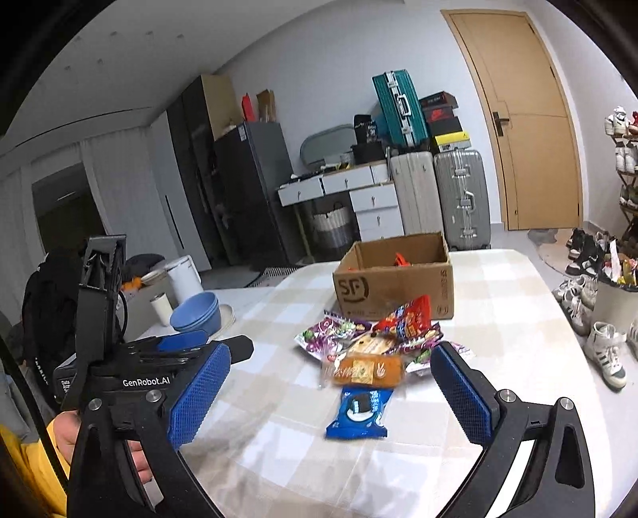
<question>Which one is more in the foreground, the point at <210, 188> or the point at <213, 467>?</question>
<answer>the point at <213, 467></answer>
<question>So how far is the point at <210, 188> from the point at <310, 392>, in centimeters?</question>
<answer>272.0 cm</answer>
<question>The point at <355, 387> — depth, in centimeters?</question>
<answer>29.2 cm</answer>
